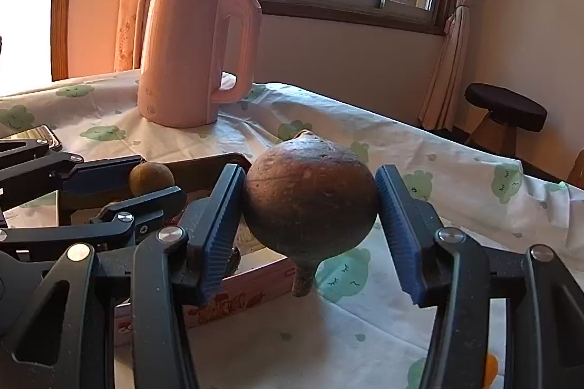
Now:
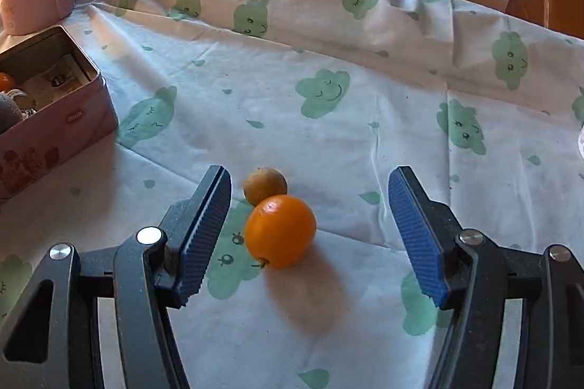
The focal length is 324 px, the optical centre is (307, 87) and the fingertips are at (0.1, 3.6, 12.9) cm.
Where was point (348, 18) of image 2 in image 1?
[495, 202]
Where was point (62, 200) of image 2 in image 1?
[271, 343]
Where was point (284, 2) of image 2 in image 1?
[445, 179]
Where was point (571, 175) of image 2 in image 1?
out of view
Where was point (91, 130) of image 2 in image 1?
[297, 281]
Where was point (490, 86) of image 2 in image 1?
out of view
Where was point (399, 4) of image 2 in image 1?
[533, 192]
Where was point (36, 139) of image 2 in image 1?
[251, 287]
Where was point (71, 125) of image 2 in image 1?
[286, 277]
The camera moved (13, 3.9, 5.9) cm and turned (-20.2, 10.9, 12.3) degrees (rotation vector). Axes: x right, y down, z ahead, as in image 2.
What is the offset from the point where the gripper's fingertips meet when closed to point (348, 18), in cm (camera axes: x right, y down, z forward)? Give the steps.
In image 1: (495, 202)
Lens distortion: too large to triangulate
Depth ≈ 32.9 cm
Right of the camera = (x - centre x) · depth / focal length = (348 - 307) · 32.9 / 324 = 4.2 cm
Down from the camera = (y - centre y) · depth / focal length = (18 - 87) · 32.9 / 324 = -7.0 cm
From the fingertips = (right, down, depth) - fingertips = (4.2, -7.0, 32.9) - (0.1, 3.6, 12.9) = (4.1, -10.6, 20.0) cm
Between the fingers? no
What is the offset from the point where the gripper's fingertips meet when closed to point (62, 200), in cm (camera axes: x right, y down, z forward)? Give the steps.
In image 1: (271, 343)
Lens distortion: too large to triangulate
Depth ≈ 16.0 cm
Right of the camera ≈ -16.3 cm
Down from the camera ≈ 7.5 cm
From the fingertips = (right, down, depth) - fingertips = (-16.3, 7.5, 16.0) - (0.1, 3.6, 12.9) = (-16.4, 3.9, 3.1) cm
Between the fingers? no
